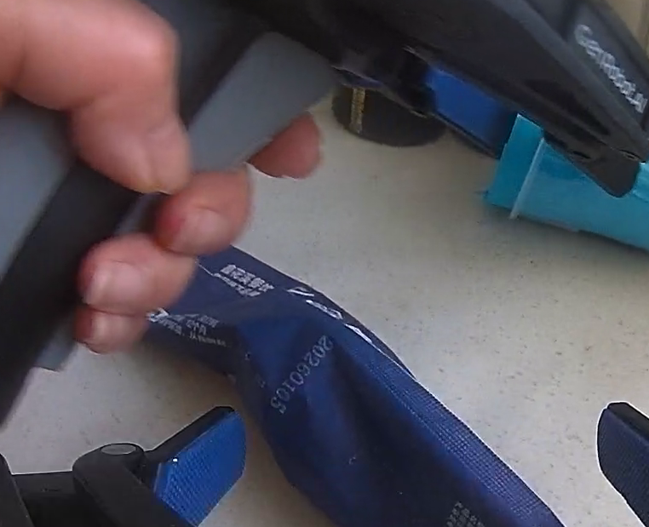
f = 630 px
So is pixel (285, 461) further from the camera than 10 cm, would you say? yes
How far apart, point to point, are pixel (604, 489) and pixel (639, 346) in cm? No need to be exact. Somewhere around 6 cm.
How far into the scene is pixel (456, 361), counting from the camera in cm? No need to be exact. I'd estimate 20 cm.
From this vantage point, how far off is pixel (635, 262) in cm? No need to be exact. I'd estimate 24 cm.
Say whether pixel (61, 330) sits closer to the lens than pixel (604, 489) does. yes
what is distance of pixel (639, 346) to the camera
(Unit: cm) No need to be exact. It's about 21 cm away.
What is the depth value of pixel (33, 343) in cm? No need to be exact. Roughly 11 cm from the viewpoint.
